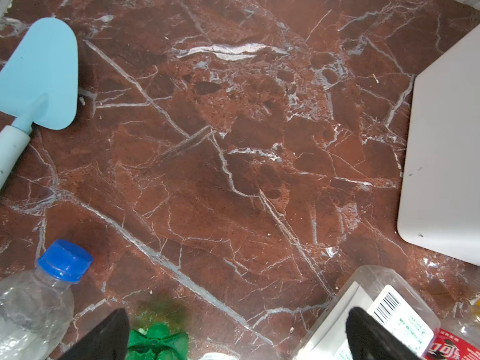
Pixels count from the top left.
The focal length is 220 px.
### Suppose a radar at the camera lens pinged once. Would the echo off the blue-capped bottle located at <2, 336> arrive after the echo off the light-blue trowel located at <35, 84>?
no

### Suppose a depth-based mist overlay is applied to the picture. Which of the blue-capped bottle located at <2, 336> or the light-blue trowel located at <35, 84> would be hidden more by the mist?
the light-blue trowel

